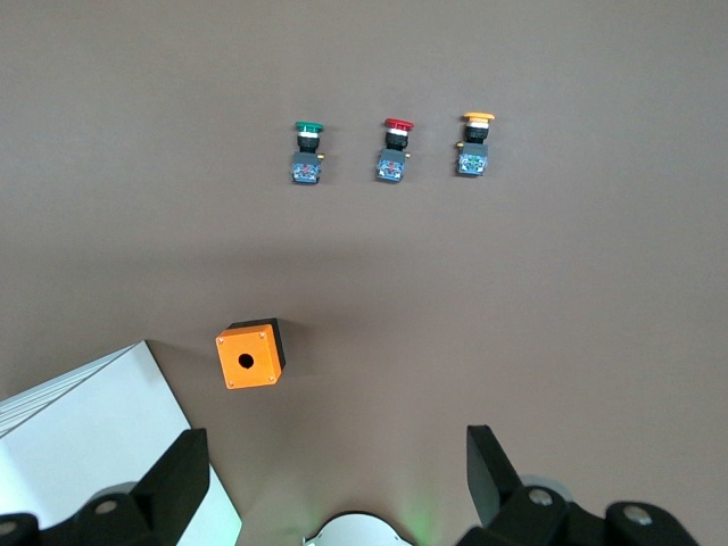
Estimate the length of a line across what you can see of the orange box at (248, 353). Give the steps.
Physical size ≈ 8.5 cm
Endpoints: (220, 359), (282, 348)
Size in pixels = √((282 - 220)² + (359 - 348)²) = 63 px
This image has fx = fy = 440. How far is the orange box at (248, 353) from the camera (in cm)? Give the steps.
Depth = focal length · physical size / size in pixels = 440 · 8.5 / 63 = 59.4 cm
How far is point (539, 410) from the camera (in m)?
0.665
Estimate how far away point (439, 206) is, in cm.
60.7
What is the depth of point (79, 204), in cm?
63.2
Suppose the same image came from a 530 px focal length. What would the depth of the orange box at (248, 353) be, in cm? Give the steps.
Depth = focal length · physical size / size in pixels = 530 · 8.5 / 63 = 71.5 cm
